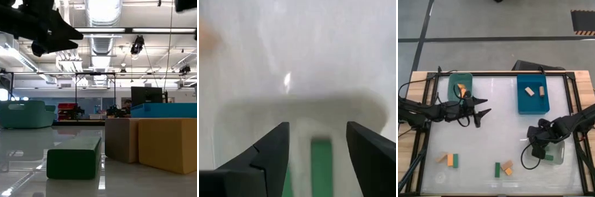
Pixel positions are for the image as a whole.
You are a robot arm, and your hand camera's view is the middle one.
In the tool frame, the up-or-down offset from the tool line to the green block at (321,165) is 0.09 m down.
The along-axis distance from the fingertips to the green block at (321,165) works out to 0.08 m.
